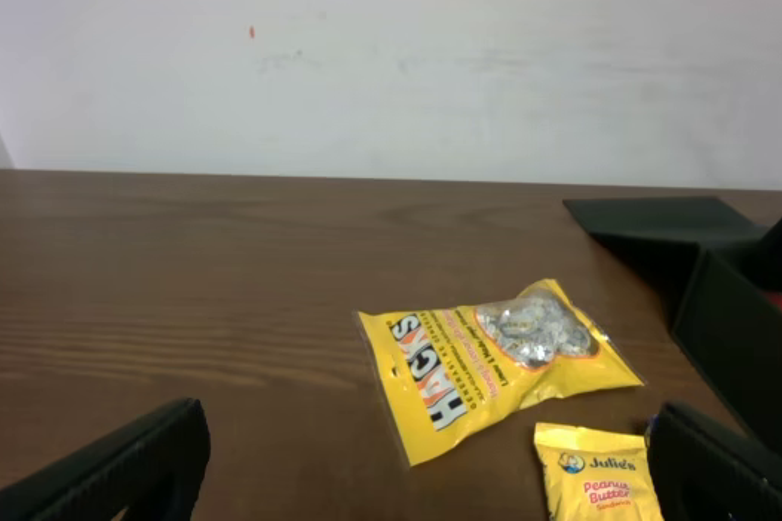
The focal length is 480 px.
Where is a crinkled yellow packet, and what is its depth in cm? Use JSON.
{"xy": [472, 359], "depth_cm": 30.1}
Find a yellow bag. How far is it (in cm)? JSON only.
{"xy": [597, 478], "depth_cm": 24.3}
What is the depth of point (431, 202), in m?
0.57
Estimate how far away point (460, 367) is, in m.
0.30
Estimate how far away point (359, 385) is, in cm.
32.3
